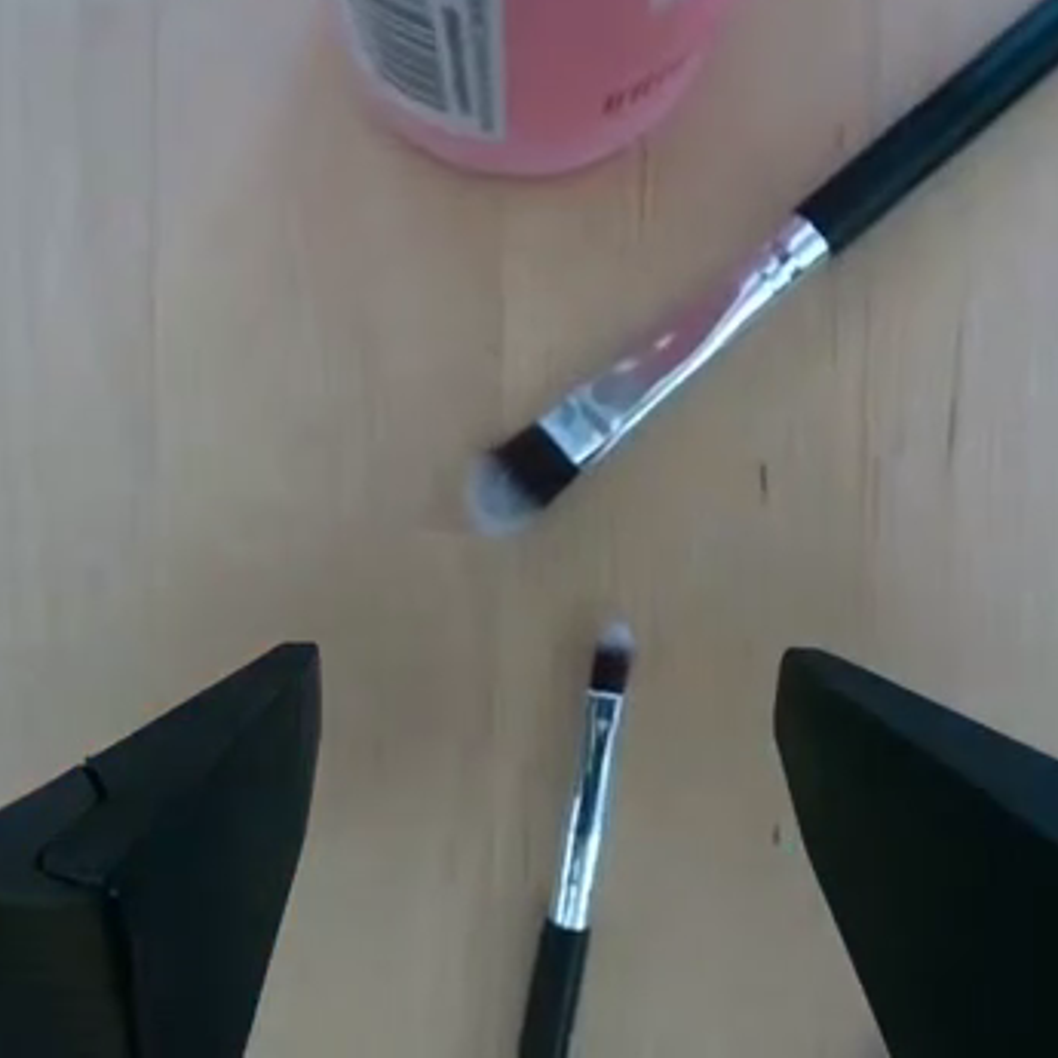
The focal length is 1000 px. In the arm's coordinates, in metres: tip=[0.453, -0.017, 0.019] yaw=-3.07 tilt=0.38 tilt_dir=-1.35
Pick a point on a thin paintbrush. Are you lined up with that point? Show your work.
Thin paintbrush: pixel (575, 847)
Going straight down, the gripper lands at: (542, 671)
Gap right in the picture ≈ 0.004 m
Gap up in the picture ≈ -0.022 m
Picture right, in the arm's axes = (cos(yaw), sin(yaw)) = (cos(-3.07), sin(-3.07)) = (-0.997, -0.072)
Picture up, in the arm's axes = (-sin(yaw), cos(yaw)) = (0.072, -0.997)
Move = gap right × picture right + gap up × picture up = 0.004 × (-0.997, -0.072) + (-0.022) × (0.072, -0.997) = (-0.006, 0.022) m
New position = tip + move = (0.453, -0.017) + (-0.006, 0.022) = (0.447, 0.005) m
Distance to move = √((-0.006)² + 0.022²) = 0.023 m
Lined up (within 0.02 m)? 0.023 ≥ 0.02, so no
